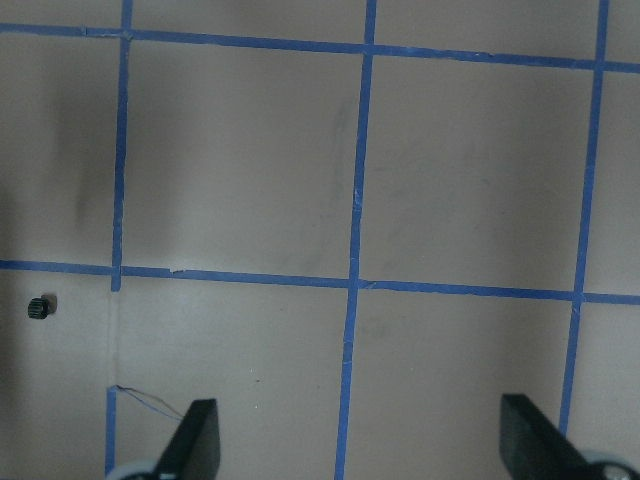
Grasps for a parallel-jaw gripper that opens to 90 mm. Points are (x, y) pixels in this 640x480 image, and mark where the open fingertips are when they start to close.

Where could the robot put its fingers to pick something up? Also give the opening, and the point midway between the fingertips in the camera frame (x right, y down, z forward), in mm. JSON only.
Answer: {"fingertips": [[25, 306], [58, 306]], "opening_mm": 35, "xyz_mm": [-289, 69, 479]}

